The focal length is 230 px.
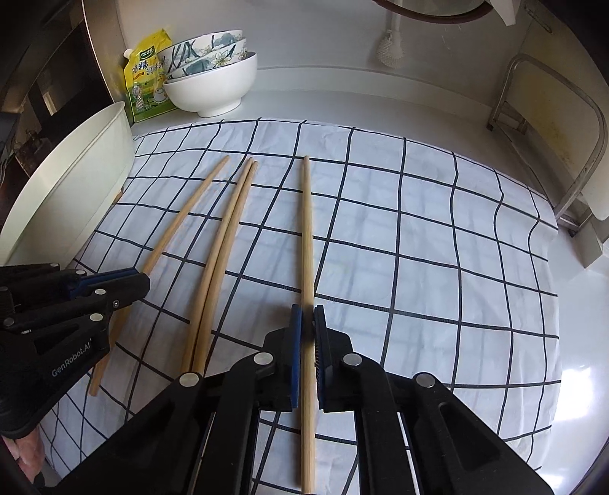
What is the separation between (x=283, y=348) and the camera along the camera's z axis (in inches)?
3.22

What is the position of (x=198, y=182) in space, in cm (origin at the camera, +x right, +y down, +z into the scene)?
(-9.7, -6.9, 18.8)

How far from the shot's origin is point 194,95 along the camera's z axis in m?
0.210

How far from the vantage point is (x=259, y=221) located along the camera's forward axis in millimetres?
163

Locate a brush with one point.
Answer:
[388,50]

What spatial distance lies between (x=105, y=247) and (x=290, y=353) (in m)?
0.204

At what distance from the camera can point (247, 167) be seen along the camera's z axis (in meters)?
0.188

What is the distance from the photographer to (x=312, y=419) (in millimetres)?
100

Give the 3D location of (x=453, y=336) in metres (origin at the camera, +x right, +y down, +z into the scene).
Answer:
(0.089, 0.047, 0.116)

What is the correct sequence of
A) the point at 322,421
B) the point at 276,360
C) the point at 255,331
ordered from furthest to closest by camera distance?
1. the point at 255,331
2. the point at 322,421
3. the point at 276,360

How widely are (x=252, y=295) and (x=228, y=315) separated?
1.9 cm

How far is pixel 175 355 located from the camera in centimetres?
11.8

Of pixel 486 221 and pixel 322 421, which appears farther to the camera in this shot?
pixel 486 221

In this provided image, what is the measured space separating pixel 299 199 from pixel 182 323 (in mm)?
120

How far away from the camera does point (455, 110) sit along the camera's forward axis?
0.264 meters

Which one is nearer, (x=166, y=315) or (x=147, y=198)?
(x=166, y=315)

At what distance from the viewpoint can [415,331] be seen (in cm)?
12.1

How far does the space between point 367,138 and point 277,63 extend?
247 millimetres
